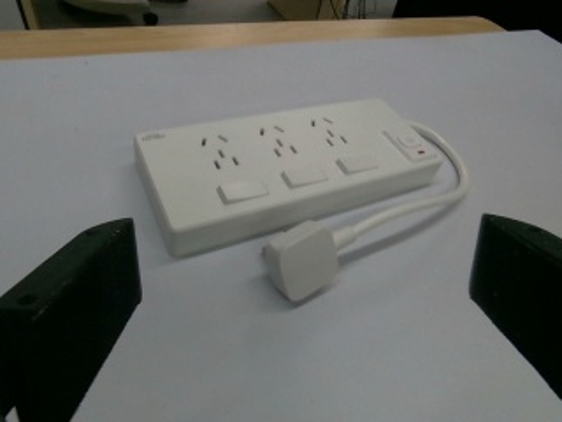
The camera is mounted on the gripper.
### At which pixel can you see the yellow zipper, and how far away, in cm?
This image doesn't seem to have a yellow zipper in it.

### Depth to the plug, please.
Depth: 20 cm.

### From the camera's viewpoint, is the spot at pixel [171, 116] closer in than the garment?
I don't see the garment anywhere in the frame.

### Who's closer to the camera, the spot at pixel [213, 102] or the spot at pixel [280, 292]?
The spot at pixel [280, 292] is nearer.

